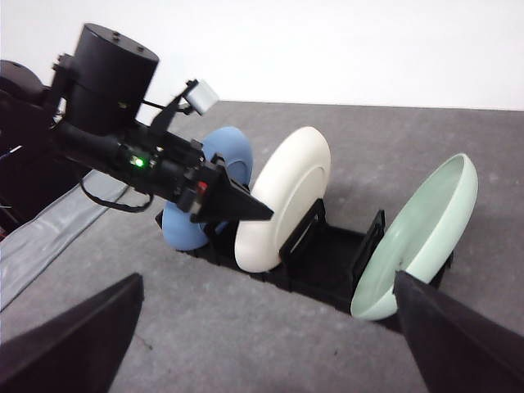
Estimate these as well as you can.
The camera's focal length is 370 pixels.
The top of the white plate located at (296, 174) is 19.7cm above the work surface.
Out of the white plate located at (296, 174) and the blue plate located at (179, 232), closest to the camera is the white plate.
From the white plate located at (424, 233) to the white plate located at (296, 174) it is 17.2cm.
